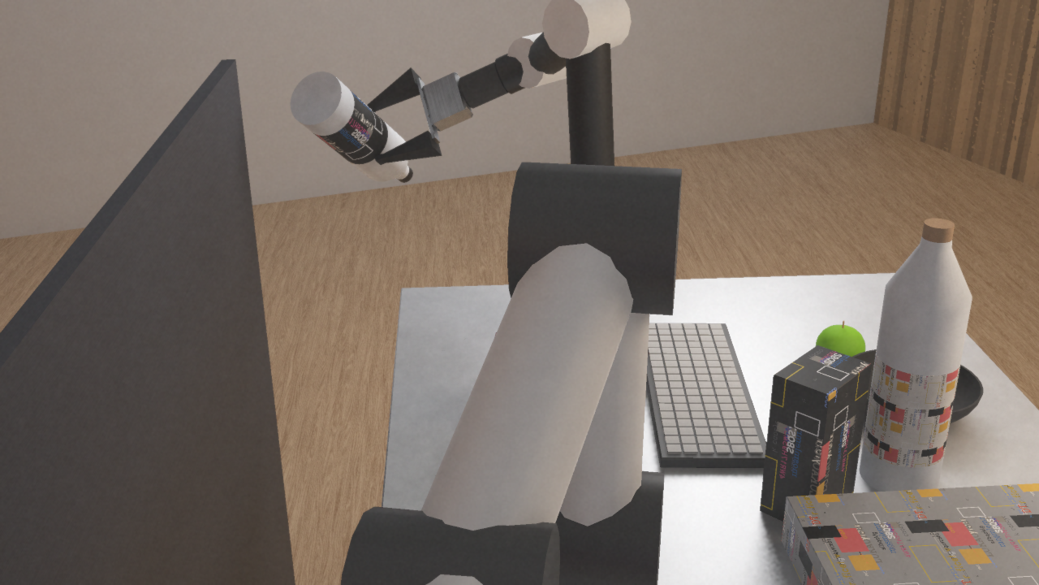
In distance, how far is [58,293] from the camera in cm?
87.7

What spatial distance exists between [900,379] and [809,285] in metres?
0.586

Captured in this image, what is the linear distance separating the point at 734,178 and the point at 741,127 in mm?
509

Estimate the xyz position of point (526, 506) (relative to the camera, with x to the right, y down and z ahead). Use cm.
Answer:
(0.4, 13.2, 68.8)

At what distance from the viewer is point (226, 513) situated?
146.3 centimetres

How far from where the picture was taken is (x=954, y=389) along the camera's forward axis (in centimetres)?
120.7

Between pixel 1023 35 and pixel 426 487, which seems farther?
pixel 1023 35

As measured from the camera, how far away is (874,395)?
1.232m

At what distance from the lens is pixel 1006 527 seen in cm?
109.9

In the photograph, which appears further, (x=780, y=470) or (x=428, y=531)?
(x=780, y=470)

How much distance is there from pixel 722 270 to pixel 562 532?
2.676 metres

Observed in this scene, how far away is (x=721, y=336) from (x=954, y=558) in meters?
0.562

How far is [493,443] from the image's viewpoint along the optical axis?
702 millimetres

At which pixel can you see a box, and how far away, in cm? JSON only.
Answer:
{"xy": [814, 427], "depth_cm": 113.7}

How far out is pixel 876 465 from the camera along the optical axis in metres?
1.249

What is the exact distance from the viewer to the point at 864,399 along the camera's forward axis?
3.890ft

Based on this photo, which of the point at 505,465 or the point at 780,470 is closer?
the point at 505,465

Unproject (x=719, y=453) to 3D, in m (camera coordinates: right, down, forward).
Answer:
(0.234, 0.189, 1.301)
